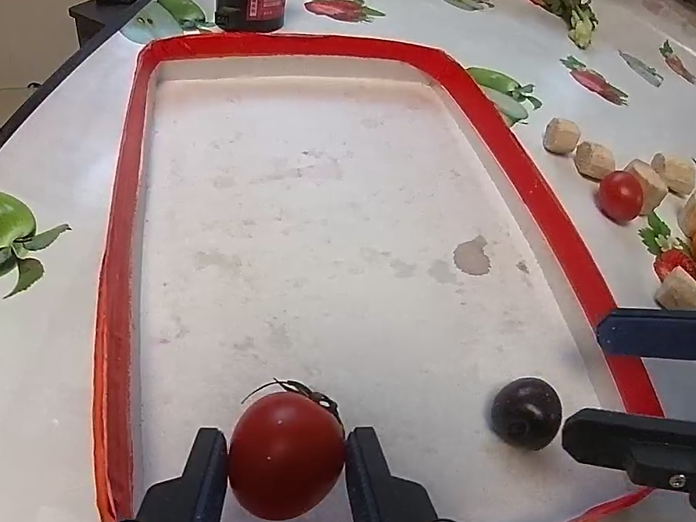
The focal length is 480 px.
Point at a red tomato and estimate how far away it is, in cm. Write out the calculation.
Pixel: (285, 442)
Edges: (252, 512), (314, 402)
Apparent size = √((314 - 252)² + (512 - 402)²) = 126 px
Physical size ≈ 3.3 cm
Distance from the camera = focal length × physical size / apparent size = 480 × 3.3 / 126 = 12.6 cm
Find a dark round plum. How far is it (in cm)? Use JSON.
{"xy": [524, 418], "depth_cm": 15.5}
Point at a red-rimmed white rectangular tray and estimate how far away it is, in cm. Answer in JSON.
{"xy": [328, 213], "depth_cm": 22.7}
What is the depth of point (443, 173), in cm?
25.3
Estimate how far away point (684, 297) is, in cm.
20.2
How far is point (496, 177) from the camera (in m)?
0.25
